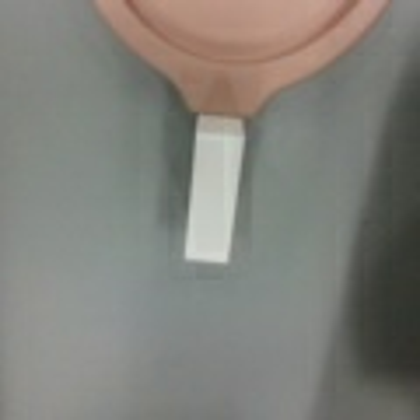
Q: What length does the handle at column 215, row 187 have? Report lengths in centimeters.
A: I'd guess 6.1 centimeters.
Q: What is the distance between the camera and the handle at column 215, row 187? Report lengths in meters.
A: 0.216 meters or so.
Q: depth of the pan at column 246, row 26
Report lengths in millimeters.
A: Close to 224 millimeters.
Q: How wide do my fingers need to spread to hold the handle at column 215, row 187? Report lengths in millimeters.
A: 19 millimeters
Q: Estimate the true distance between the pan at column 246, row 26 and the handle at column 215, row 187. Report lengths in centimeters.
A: It comes to 6.9 centimeters.
